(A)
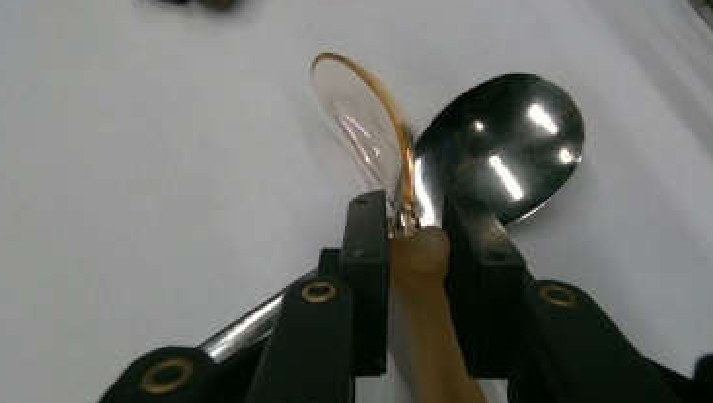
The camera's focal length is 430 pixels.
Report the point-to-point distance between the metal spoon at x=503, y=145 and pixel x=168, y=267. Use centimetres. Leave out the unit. 9.0
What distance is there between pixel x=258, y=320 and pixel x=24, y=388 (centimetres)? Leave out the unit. 5.8
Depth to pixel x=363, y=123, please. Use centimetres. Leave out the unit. 11.1
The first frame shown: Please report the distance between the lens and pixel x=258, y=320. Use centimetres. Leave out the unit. 9.4
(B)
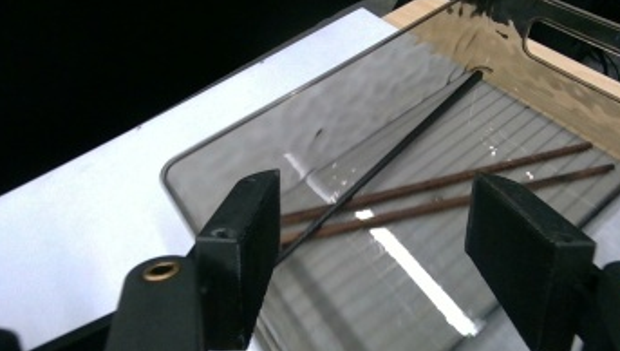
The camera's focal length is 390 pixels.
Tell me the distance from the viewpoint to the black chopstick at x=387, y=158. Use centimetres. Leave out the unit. 27.5
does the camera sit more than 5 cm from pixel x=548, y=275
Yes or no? Yes.
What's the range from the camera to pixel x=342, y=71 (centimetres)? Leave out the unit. 24.1
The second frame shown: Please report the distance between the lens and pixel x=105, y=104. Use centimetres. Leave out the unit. 47.6
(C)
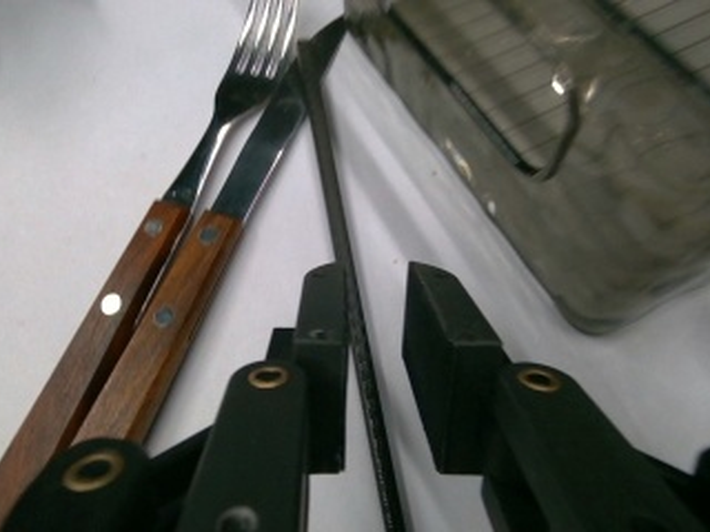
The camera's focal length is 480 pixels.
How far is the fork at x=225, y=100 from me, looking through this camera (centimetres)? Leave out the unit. 17.5
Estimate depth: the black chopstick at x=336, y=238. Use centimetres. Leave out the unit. 15.0
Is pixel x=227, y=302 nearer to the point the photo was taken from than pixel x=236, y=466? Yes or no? No.
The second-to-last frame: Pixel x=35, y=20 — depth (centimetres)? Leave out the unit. 40.3
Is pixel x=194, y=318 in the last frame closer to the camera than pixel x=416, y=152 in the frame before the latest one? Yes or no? Yes.
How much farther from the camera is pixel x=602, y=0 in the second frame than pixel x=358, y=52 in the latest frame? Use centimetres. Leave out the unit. 92.5
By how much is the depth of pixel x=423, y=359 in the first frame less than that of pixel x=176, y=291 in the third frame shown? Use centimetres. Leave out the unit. 5.4
